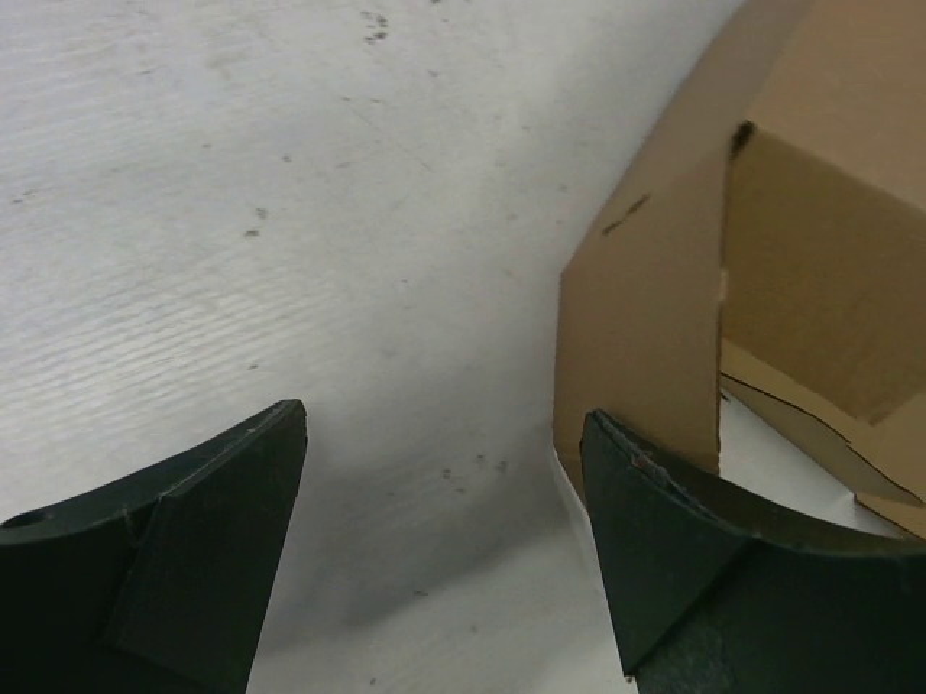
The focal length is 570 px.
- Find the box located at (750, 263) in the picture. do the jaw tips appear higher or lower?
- lower
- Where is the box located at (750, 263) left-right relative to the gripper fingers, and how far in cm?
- 7.4 cm to the right
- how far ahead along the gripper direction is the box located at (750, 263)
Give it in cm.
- ~2.3 cm
